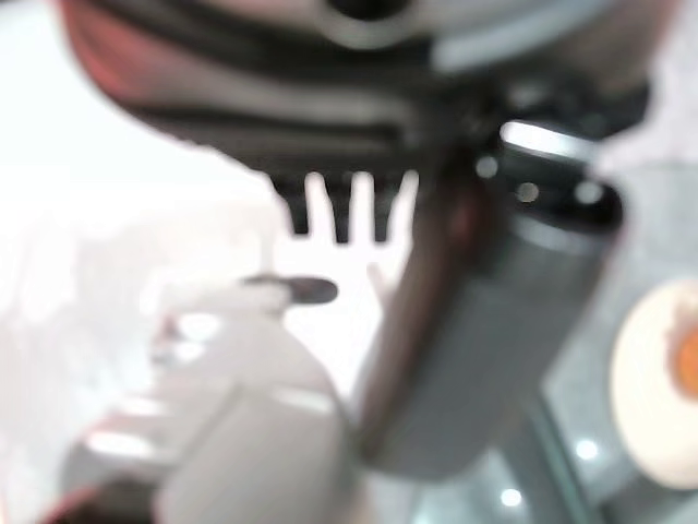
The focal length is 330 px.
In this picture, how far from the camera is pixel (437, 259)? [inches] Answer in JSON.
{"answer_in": 2.5}
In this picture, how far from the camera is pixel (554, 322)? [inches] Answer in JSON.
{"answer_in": 2.1}
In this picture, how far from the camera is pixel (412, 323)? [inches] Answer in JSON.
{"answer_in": 2.9}
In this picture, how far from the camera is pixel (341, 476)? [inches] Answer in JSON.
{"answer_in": 5.5}
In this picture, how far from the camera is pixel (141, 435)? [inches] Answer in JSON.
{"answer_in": 4.5}
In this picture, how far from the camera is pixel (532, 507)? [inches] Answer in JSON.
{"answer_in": 10.9}
